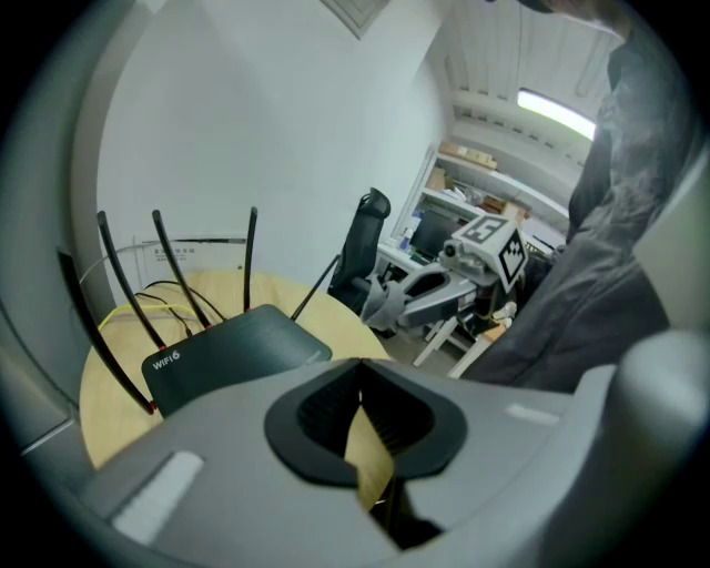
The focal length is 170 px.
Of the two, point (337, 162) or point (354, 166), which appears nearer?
point (337, 162)

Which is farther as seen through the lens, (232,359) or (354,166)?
(354,166)

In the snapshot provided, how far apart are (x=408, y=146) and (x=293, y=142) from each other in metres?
1.060

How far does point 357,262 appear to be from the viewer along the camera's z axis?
109.8cm

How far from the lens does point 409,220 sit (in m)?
1.580

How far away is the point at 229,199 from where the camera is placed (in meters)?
0.349

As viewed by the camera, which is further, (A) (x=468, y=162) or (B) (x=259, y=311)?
(A) (x=468, y=162)

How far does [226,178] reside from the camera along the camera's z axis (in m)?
0.317

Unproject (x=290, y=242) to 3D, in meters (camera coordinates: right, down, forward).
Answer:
(-0.249, -0.147, 0.584)

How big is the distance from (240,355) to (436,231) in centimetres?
153.6

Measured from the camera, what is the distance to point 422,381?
73mm

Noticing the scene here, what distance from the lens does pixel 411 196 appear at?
156.6 centimetres

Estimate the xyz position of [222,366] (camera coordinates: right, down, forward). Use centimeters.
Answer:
(-17.7, 11.1, 17.0)

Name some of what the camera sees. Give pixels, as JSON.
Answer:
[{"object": "lit strip lamp", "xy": [560, 109]}]

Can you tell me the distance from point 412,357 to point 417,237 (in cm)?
114.2

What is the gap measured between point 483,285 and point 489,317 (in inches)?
2.18

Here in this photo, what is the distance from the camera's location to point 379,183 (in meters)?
1.002

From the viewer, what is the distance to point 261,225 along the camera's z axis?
0.463 meters
